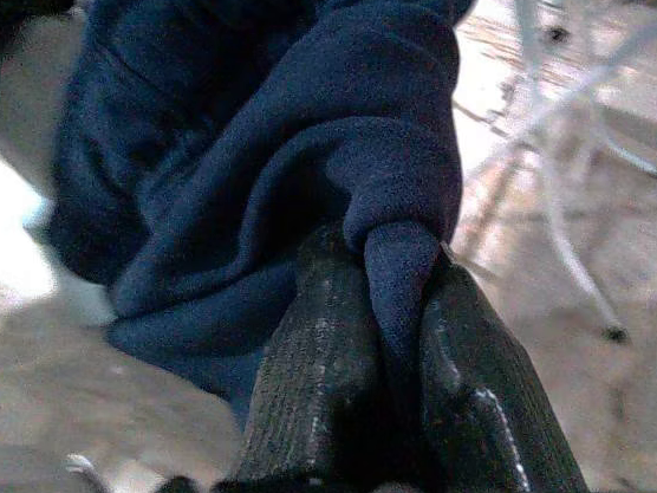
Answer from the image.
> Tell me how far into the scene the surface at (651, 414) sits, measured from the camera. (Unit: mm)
777 mm
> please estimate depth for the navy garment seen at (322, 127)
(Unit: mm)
87 mm
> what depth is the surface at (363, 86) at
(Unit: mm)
86 mm
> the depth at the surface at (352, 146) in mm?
83 mm
